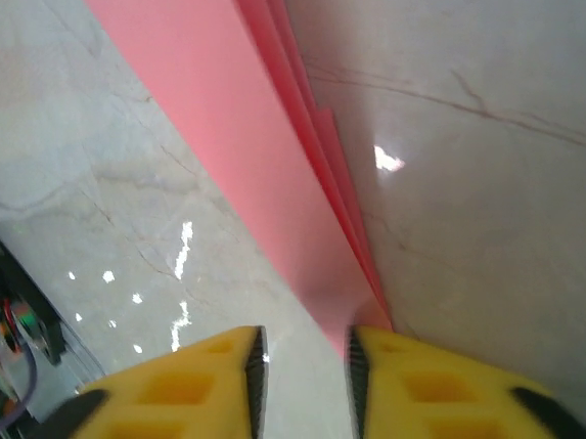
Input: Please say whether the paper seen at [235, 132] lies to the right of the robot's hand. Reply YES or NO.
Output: NO
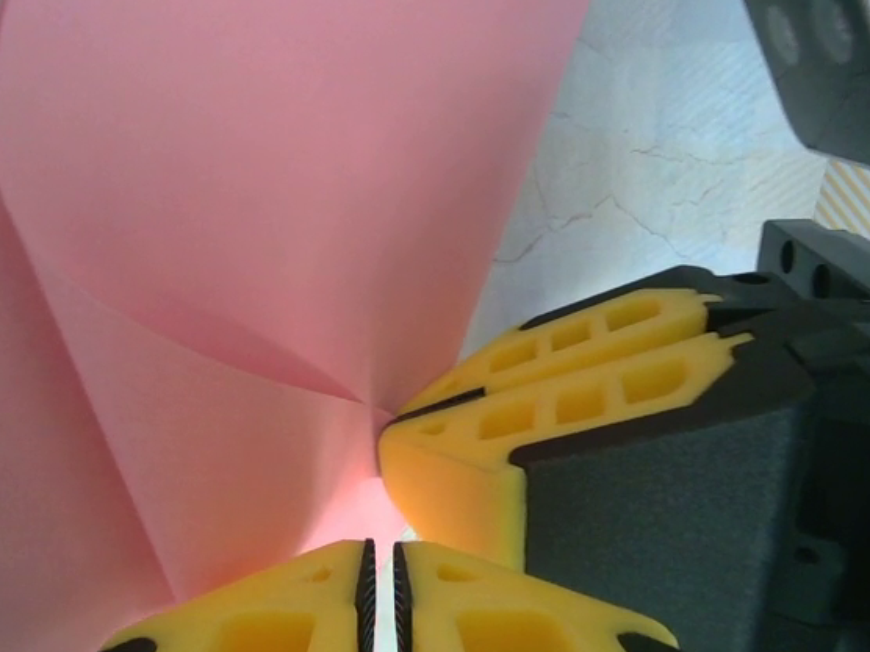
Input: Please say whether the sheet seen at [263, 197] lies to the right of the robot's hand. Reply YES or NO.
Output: NO
